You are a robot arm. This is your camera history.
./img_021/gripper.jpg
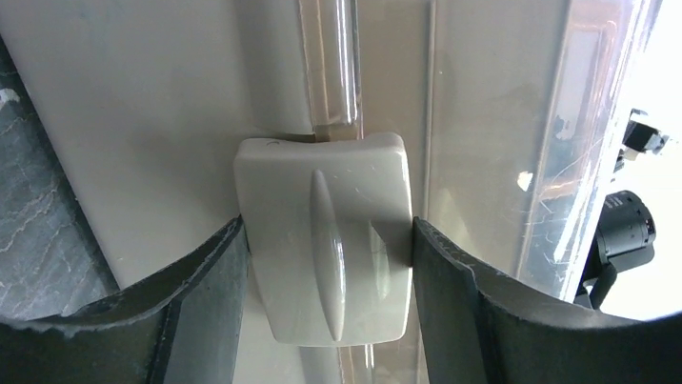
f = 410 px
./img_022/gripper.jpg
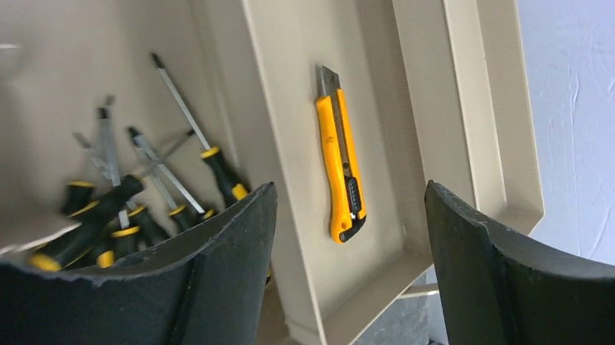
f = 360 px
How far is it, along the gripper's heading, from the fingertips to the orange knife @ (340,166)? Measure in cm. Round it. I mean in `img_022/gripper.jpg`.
10
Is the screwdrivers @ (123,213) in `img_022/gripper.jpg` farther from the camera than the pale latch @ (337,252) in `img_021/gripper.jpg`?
Yes.
